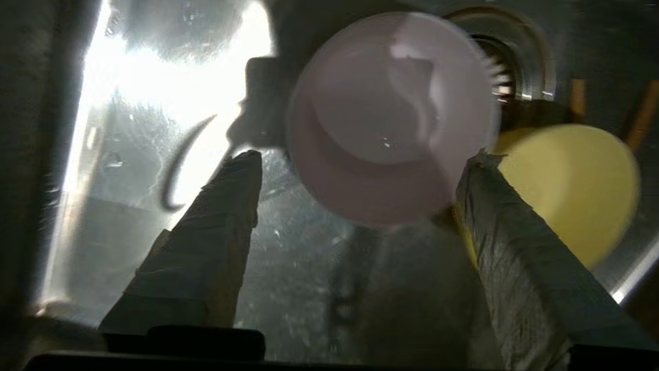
Q: Find the depth of point (37,140).
a) 8.0 inches b) 12.6 inches
A: a)
Q: So how far is point (515,89) from point (635,80)?
a) 3.8 inches b) 2.0 inches
A: a)
Q: Between point (326,287) and point (37,140), how far is it?
a) 4.2 inches b) 8.6 inches c) 17.6 inches
A: b)
Q: camera to point (326,287) distance pls
a) 11.0 inches b) 5.4 inches
A: a)
Q: I want to know how far point (306,247) is from the camera.
a) 22.5 inches b) 10.6 inches
A: b)
Q: Point (110,147) vs point (635,80): is the first one farther from the camera?
a) Yes b) No
A: b)
Q: What's the range from the camera to point (515,89)?
a) 9.8 inches b) 4.9 inches c) 3.4 inches d) 6.9 inches
A: a)
Q: What's the depth of point (539,180) in this frame?
a) 10.8 inches b) 22.0 inches
A: a)
